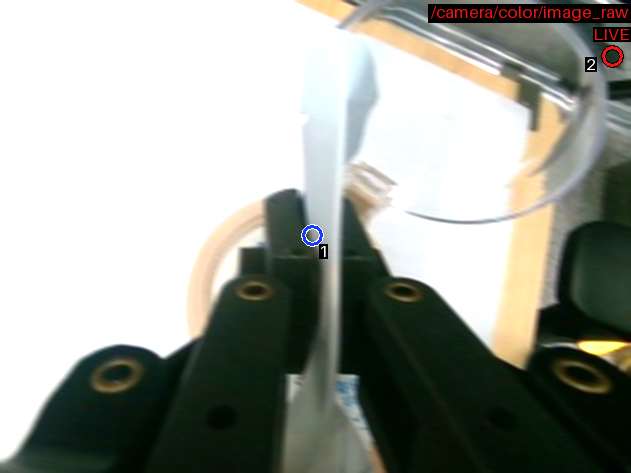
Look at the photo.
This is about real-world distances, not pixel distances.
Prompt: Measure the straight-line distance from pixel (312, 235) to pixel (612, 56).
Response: 174.5 centimeters

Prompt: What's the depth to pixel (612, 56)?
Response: 145.0 centimeters

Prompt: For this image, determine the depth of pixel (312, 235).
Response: 9.8 centimeters

